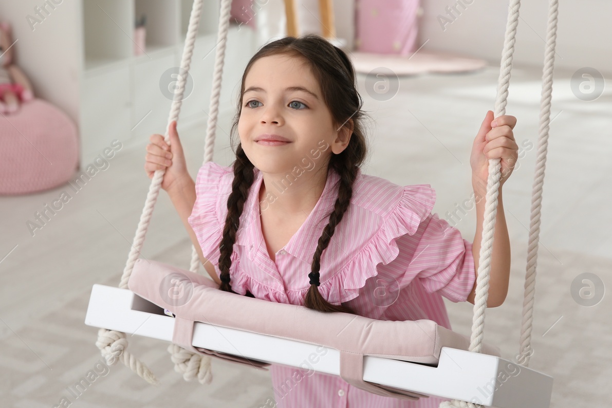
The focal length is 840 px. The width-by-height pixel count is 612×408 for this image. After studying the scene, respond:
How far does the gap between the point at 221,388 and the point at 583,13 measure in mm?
4100

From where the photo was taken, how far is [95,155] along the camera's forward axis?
348cm

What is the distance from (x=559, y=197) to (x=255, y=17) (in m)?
1.95

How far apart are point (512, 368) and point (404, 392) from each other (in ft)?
0.55

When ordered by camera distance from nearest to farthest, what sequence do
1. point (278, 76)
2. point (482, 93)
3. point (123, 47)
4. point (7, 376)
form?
point (278, 76), point (7, 376), point (123, 47), point (482, 93)

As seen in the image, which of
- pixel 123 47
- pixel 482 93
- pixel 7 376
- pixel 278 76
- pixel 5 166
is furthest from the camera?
pixel 482 93

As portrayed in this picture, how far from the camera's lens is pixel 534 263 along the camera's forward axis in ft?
4.04

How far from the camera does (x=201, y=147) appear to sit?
11.9 feet

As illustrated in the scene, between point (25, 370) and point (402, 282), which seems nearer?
point (402, 282)

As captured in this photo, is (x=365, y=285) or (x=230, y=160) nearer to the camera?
(x=365, y=285)

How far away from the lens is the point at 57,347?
6.90ft

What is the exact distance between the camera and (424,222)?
1.25m

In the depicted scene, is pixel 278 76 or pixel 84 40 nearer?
pixel 278 76

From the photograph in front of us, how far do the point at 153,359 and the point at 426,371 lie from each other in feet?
3.78

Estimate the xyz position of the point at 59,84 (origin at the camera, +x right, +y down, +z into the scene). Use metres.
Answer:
(-1.00, -0.48, 3.36)

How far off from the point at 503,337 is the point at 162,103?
2140 mm

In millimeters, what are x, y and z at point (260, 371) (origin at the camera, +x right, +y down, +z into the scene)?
(-114, 417, 2084)

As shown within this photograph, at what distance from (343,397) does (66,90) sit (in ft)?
7.75

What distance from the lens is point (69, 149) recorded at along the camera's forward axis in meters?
3.19

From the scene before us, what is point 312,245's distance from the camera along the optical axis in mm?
1258

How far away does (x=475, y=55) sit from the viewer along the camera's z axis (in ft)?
18.0

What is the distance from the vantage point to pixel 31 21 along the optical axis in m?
3.30

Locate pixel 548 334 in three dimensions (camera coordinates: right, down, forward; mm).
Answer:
(654, 352, 2285)
